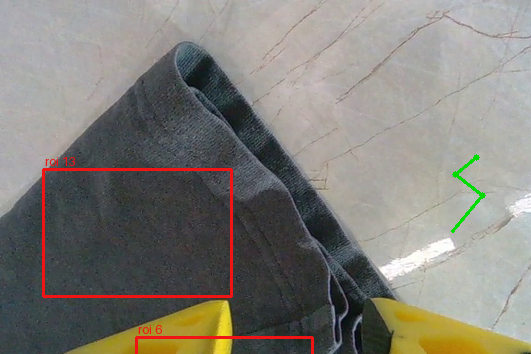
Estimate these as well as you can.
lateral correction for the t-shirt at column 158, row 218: Left.
